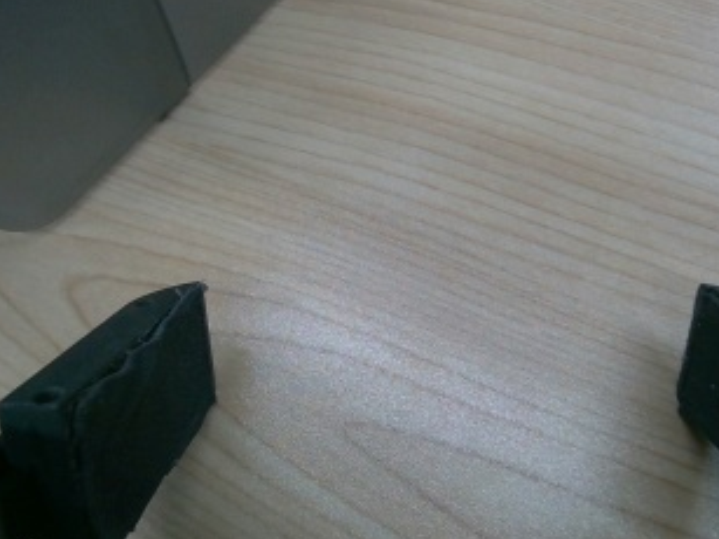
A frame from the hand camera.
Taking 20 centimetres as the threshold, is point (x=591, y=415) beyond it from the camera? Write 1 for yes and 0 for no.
0
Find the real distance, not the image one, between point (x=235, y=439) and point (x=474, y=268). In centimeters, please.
6.3 centimetres
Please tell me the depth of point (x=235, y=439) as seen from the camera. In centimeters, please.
10.3 centimetres
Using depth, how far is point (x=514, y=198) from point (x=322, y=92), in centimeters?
6.3 centimetres
